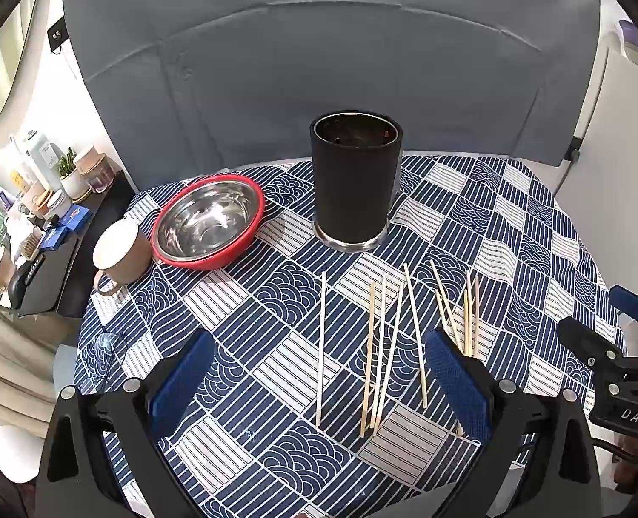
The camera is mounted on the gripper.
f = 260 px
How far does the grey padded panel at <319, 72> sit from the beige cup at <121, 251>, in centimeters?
41.7
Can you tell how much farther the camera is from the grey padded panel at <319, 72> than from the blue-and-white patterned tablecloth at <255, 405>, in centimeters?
10.4
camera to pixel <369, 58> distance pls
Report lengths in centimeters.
33.2
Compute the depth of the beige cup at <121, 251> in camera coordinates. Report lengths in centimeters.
30.4
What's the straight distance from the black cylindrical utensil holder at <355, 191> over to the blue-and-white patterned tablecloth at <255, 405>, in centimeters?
26.4
